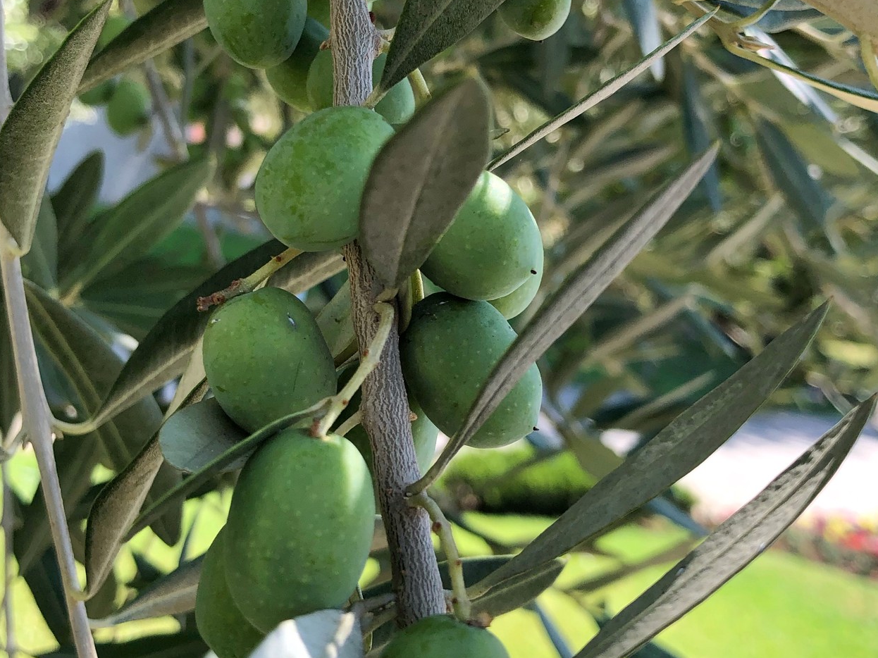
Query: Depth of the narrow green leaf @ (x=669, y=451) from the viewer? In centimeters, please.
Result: Approx. 19.9cm
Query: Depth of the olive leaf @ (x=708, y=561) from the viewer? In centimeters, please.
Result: Approx. 19.0cm
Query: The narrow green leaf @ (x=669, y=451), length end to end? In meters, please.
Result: Approx. 0.053m
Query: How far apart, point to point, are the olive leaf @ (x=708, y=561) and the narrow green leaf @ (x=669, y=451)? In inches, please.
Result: Approx. 0.6in
